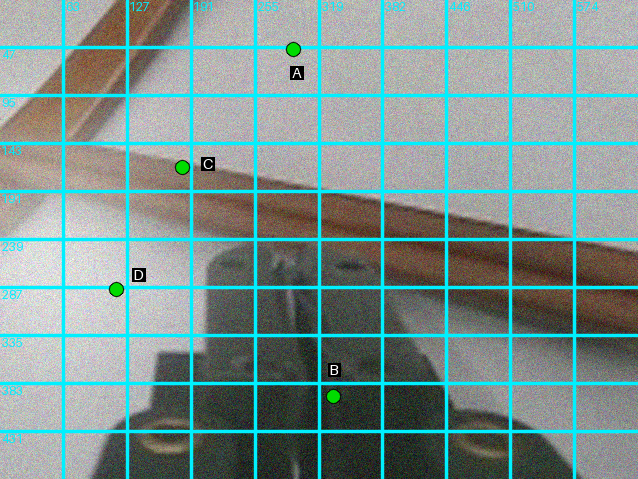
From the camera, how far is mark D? Approximately 14.0 cm.
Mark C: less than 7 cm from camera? No
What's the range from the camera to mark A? Estimated at 16.5 cm.
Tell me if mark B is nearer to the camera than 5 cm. No
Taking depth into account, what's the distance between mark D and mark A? Estimated: 6.2 cm.
